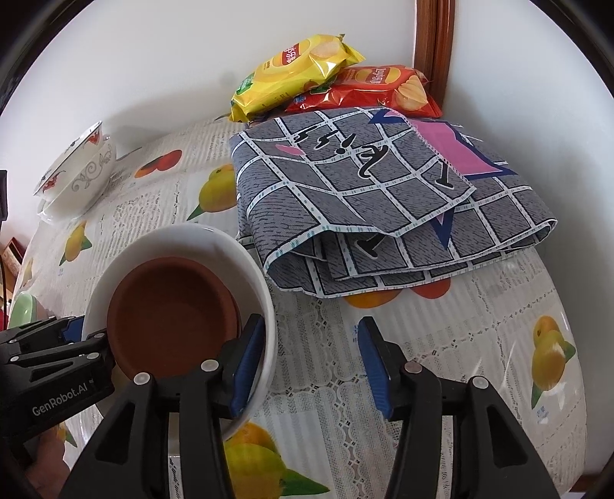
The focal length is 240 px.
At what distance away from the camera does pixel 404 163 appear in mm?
181

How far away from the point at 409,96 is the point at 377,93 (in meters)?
0.039

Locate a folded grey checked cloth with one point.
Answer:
(384,200)

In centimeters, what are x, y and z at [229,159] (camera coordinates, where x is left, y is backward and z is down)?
(9.9, -25.1, -12.2)

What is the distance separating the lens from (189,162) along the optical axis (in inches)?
10.28

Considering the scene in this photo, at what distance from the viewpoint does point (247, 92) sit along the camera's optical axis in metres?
0.241

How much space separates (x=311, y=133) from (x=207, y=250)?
14.1 cm

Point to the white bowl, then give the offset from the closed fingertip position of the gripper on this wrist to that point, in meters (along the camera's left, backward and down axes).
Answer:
[184,242], offset (0.075, 0.007, -0.048)

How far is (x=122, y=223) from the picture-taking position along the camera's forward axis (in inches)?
8.39

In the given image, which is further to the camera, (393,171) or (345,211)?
(393,171)

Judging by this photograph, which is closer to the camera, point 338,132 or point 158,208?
point 338,132

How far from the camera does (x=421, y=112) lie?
8.36 inches

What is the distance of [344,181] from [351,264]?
6.6 centimetres

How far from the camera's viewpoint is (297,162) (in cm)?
16.7

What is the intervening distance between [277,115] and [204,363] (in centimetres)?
31.9

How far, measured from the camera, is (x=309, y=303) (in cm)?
15.2

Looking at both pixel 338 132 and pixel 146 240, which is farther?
pixel 338 132

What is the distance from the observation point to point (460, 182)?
16.1 centimetres

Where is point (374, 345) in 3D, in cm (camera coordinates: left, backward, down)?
(-2.6, -9.1, 3.4)
